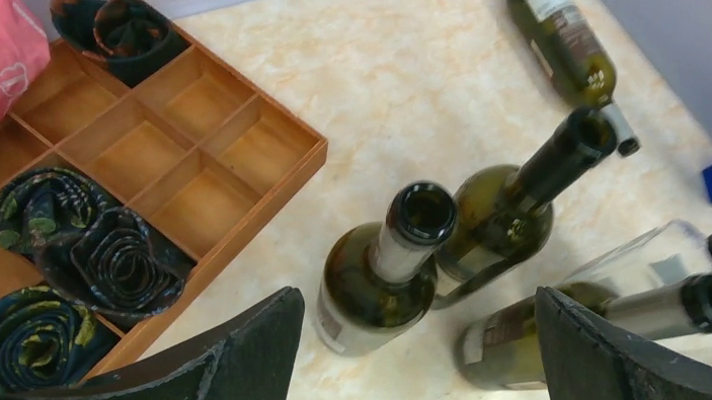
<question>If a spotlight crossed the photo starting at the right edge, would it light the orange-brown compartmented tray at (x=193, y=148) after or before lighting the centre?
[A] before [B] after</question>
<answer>[B]</answer>
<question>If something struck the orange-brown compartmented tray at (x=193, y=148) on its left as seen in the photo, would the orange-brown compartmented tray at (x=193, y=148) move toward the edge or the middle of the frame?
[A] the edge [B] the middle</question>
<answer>[B]</answer>
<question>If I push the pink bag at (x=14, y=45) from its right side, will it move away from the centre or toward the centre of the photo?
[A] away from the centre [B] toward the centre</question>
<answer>[A]</answer>
